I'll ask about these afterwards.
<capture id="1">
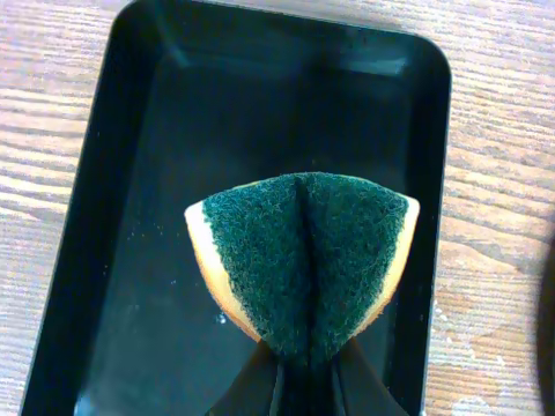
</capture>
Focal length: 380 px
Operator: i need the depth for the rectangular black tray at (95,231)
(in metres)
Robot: Roughly 0.212 meters.
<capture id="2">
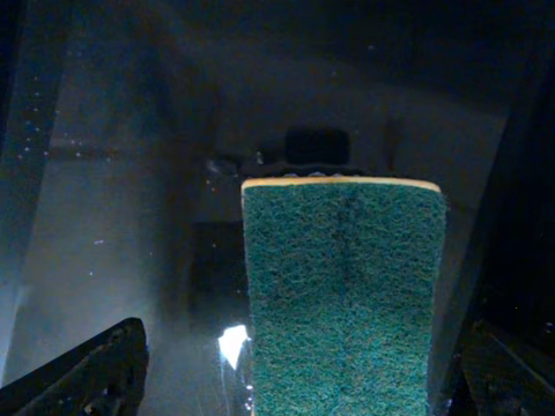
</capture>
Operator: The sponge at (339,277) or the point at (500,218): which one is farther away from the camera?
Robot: The point at (500,218).
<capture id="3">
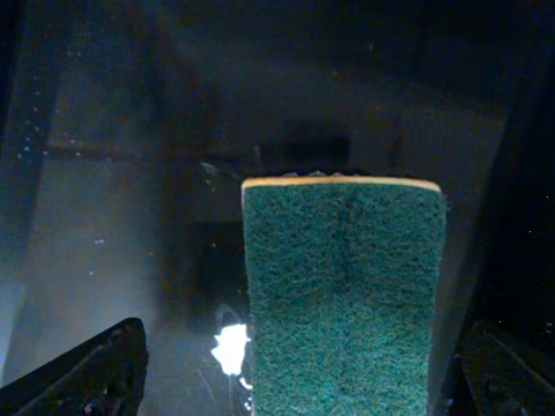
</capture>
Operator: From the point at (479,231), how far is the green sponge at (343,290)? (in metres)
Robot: Roughly 0.061 meters.
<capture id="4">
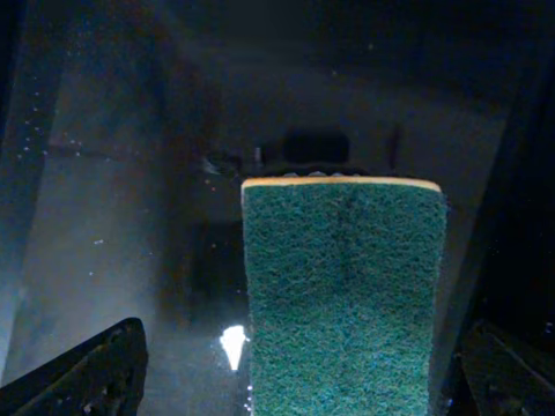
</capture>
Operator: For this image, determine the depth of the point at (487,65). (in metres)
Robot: Roughly 0.119 meters.
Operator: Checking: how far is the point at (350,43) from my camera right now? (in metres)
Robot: Roughly 0.121 meters.
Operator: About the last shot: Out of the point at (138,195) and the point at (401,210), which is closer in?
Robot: The point at (401,210).
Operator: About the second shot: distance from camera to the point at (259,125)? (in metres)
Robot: Roughly 0.125 meters.
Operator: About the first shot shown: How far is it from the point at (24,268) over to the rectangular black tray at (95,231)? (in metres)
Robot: Roughly 0.057 meters.
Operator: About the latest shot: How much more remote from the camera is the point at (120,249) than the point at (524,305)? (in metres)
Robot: Roughly 0.024 meters.
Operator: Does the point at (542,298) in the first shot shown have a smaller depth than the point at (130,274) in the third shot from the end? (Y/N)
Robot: N.
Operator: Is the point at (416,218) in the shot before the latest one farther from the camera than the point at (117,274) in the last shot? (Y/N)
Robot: N.
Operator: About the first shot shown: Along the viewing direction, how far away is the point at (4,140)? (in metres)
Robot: Roughly 0.243 meters.
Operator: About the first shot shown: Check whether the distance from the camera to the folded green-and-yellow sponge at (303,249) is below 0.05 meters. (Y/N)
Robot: N.
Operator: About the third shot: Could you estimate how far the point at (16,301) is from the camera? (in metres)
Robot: Roughly 0.136 meters.
